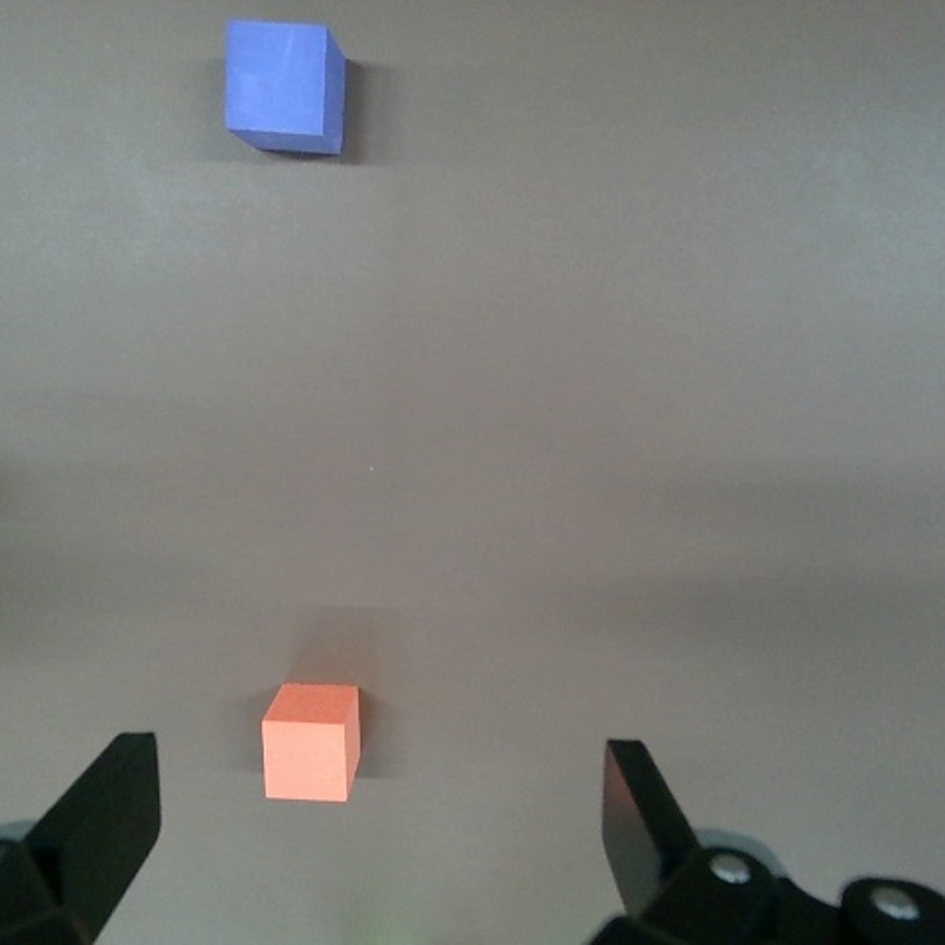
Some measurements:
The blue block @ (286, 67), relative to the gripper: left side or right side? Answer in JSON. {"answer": "left"}
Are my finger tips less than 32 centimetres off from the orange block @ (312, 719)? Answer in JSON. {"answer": false}
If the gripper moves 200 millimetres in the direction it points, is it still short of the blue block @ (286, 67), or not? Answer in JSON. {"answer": true}
